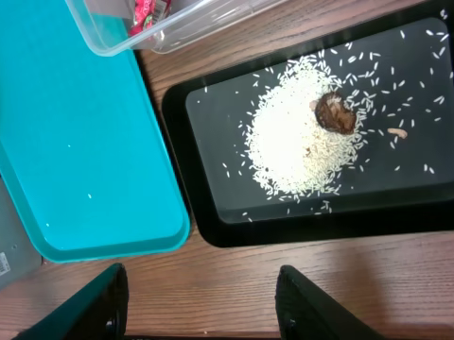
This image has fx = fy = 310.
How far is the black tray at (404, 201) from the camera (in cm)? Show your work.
Actual size ≈ 19.3 cm
Opposite edges: (322, 38), (339, 237)
Apparent size = √((339 - 322)² + (237 - 38)²) = 200 px
Distance = focal length · actual size / apparent size = 310 · 19.3 / 200 = 29.9 cm
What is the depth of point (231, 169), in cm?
35.7
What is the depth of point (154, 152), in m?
0.388
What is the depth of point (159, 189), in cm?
40.2
